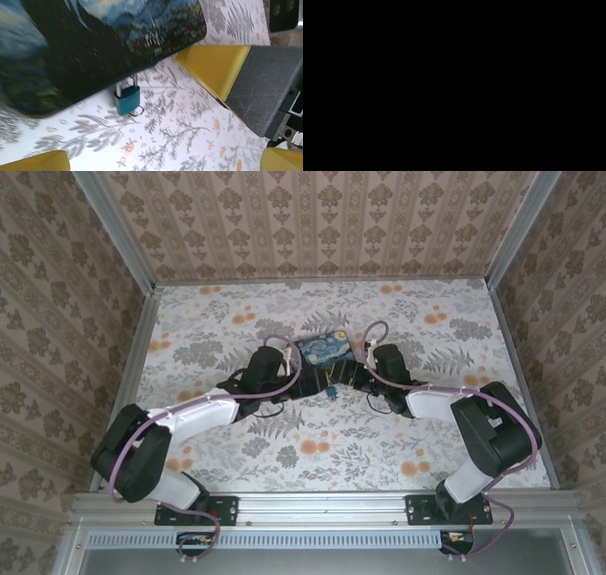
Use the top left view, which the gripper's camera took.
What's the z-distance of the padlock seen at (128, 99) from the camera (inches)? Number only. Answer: 7.1
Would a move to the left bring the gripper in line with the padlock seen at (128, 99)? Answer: Yep
